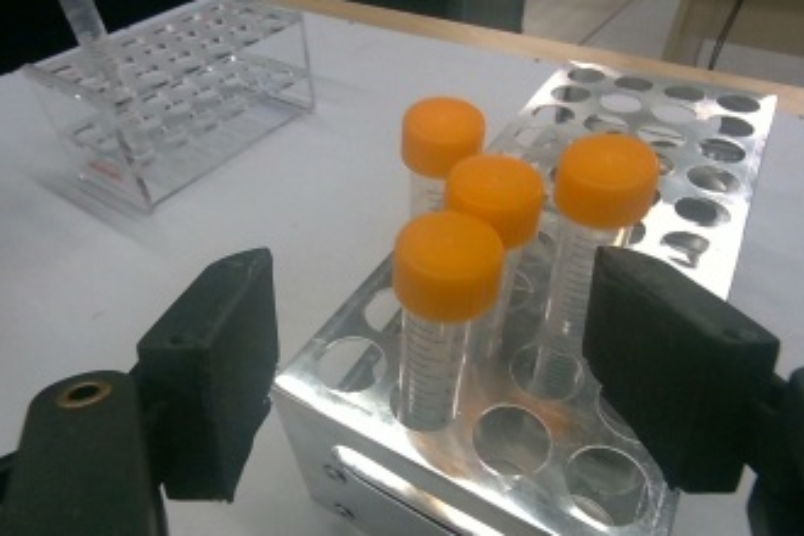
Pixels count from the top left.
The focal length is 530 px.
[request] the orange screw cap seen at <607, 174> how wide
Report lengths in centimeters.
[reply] 2.0 cm
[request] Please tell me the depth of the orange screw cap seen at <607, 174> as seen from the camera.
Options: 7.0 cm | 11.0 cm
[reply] 11.0 cm
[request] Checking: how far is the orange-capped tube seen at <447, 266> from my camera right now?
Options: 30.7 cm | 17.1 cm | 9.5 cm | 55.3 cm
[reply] 9.5 cm
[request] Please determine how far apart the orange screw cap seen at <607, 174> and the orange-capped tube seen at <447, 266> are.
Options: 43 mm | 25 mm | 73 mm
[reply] 43 mm
